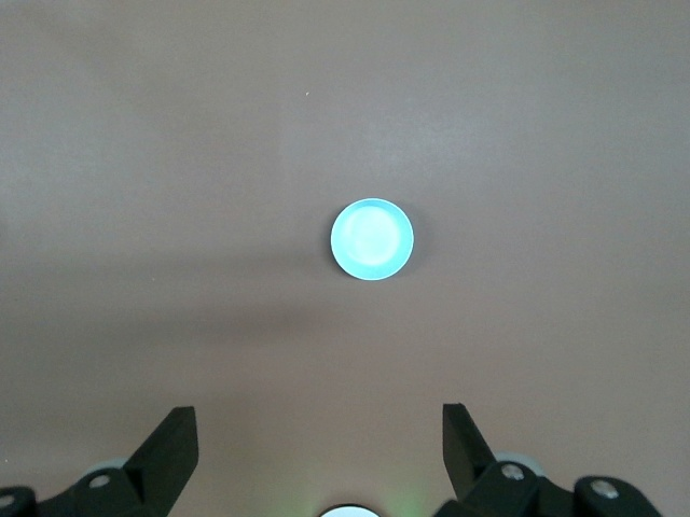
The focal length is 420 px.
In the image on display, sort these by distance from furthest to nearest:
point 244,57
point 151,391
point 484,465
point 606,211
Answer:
1. point 151,391
2. point 606,211
3. point 244,57
4. point 484,465

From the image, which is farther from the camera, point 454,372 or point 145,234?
point 454,372

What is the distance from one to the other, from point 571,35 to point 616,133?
15.6 centimetres

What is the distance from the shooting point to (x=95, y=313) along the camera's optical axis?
0.66 meters

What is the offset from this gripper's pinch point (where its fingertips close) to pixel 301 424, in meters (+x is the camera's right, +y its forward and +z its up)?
(-0.067, 0.535, -0.217)

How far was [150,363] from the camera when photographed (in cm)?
67.4

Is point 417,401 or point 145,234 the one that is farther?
point 417,401

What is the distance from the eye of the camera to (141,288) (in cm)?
65.2

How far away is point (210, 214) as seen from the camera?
633 mm

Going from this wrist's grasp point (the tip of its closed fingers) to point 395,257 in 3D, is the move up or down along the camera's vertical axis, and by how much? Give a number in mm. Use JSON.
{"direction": "up", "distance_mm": 63}

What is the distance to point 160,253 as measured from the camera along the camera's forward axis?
64.2 cm

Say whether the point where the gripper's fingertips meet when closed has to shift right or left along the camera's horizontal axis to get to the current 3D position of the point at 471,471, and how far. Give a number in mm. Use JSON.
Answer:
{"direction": "right", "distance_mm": 45}

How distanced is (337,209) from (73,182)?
0.40m

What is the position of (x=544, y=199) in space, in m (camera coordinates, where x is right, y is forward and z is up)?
(0.301, 0.633, 0.092)

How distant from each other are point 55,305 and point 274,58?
0.51m

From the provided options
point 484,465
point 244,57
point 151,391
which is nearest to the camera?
point 484,465

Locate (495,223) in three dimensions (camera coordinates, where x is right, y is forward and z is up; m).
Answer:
(0.227, 0.639, 0.056)

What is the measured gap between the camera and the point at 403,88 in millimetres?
603

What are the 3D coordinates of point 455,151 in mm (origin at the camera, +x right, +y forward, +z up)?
(160, 619, 162)

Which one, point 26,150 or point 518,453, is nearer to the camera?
point 26,150

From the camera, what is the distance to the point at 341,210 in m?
0.64

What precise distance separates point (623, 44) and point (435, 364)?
55.0cm

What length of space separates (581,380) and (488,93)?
48.7 cm

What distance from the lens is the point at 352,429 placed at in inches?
27.62

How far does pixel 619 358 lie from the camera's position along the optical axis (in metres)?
0.68

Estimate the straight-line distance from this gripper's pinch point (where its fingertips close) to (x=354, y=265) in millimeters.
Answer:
474

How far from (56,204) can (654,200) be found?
914 mm
